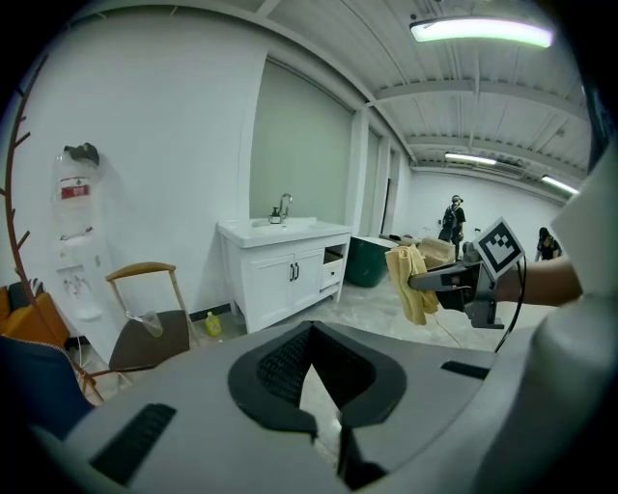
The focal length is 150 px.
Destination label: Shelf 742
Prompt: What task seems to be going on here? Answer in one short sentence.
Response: Someone seems to be using a hand-held gripper to move a yellow cloth, perhaps for cleaning.

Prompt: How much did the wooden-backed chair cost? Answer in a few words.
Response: Can't tell from the photo.

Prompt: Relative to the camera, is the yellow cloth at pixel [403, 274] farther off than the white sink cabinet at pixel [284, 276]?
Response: no

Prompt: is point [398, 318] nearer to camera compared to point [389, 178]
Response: yes

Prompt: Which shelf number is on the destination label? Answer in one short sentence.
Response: The destination label says shelf 742.

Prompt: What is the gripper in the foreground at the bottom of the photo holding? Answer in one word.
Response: Nothing

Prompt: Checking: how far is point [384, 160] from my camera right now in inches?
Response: 101.6 in

